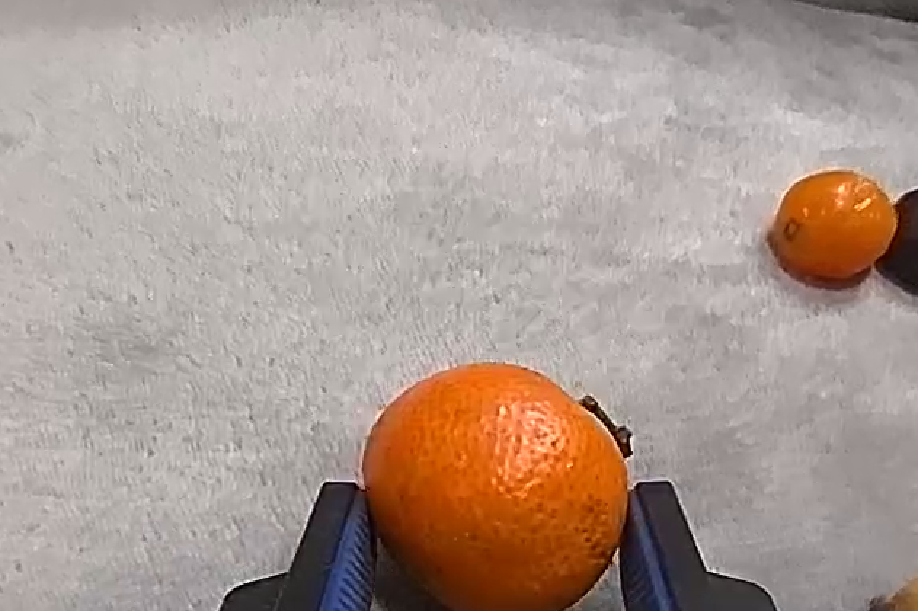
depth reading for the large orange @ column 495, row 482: 11 cm.
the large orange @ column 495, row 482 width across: 4 cm.
